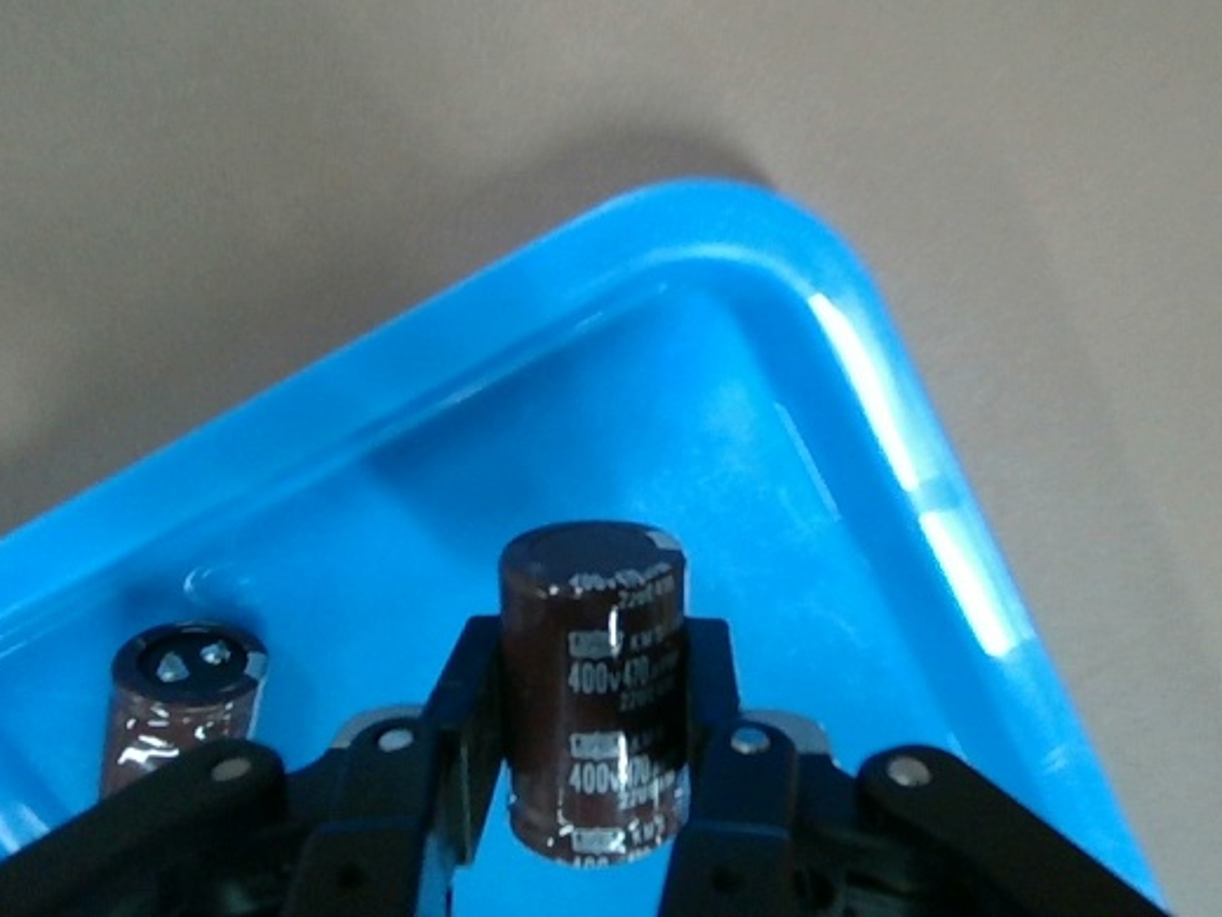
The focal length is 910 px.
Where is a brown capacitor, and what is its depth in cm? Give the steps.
Pixel: (591, 694)
Edges: (591, 522), (601, 863)
Size in the image = √((601 − 591)² + (863 − 522)²) = 341 px
True size ≈ 5.1 cm
Distance = focal length × true size ÷ size in the image = 910 × 5.1 ÷ 341 = 13.6 cm
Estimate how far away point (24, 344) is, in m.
0.18
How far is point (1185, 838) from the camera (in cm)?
24.0
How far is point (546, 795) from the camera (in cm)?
13.6
